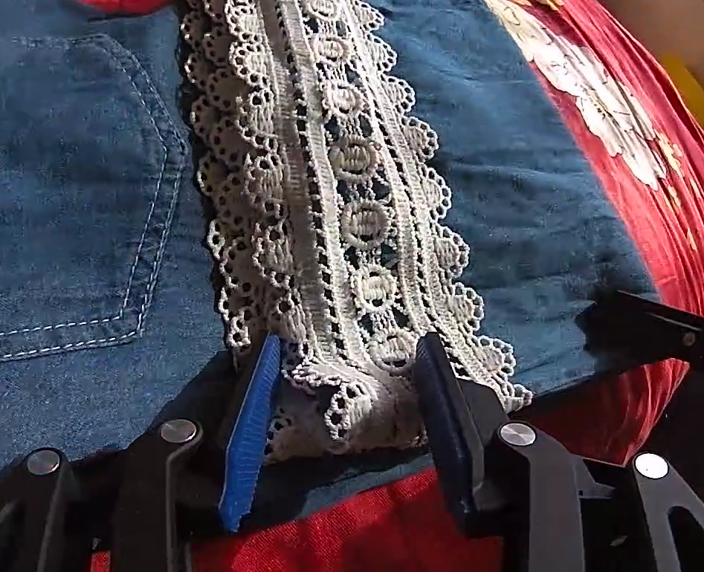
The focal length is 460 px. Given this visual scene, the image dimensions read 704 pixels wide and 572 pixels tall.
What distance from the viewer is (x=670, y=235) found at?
0.815 ft

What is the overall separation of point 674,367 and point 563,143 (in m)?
0.15

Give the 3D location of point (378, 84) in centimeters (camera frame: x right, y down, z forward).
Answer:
(0.9, -6.6, 13.9)

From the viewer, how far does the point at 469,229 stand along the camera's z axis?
0.468 ft

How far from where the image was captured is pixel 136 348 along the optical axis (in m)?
0.10

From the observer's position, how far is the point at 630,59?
0.36 meters

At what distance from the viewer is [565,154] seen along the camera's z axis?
0.18 m

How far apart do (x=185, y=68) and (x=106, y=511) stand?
0.12 m

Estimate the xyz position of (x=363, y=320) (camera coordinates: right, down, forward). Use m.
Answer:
(0.003, 0.009, 0.119)

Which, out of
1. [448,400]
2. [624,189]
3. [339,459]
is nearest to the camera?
[448,400]

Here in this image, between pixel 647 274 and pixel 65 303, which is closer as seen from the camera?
pixel 65 303

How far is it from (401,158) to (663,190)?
0.852ft

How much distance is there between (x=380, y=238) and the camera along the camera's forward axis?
12.5 cm

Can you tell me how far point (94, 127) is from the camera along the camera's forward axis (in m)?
0.10

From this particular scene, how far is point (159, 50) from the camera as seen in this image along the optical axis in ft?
0.38

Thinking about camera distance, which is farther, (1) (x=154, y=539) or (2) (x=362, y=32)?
(2) (x=362, y=32)

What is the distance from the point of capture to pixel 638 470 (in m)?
0.07

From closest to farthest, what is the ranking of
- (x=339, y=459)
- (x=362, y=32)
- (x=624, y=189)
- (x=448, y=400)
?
(x=448, y=400), (x=339, y=459), (x=362, y=32), (x=624, y=189)

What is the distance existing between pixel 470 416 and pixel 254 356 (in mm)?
51

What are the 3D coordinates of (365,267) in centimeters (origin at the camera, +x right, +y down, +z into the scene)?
(0.4, -0.5, 12.2)

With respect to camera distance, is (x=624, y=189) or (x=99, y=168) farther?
(x=624, y=189)

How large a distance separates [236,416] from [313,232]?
0.177ft

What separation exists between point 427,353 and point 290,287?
0.04 meters
